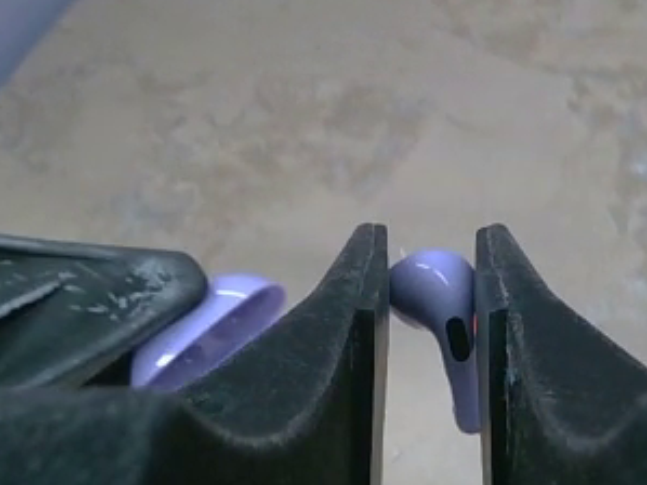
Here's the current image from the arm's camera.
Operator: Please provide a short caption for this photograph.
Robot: Gripper holding a lavender earbud
Operator: Can you tell how far the spot at pixel (565,185) is from the camera, in cm? No need to be exact. Reply in plain English.
Robot: The z-distance from the camera to the spot at pixel (565,185) is 45 cm.
Operator: How far away does the lavender earbud at pixel (440,299) sit from the point where this was shot, in cm? No need to be exact. Reply in plain English.
Robot: The depth of the lavender earbud at pixel (440,299) is 15 cm.
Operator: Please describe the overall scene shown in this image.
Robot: Two dark gripper fingers hold a lavender earbud between them above a mottled beige and grey surface. To the left, a glossy lavender object with a curved rim is partly hidden behind another dark part of the gripper. A pale bluish-purple shape is also partly visible in the upper left corner.
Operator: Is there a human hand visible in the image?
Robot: No, there is no human hand visible in the image.
Operator: Between the lavender earbud at pixel (440,299) and the spot at pixel (208,31), how far is it, in cm? No need to be exact. Reply in plain English.
Robot: The Euclidean distance from the spot at pixel (208,31) to the lavender earbud at pixel (440,299) measures 55 cm.
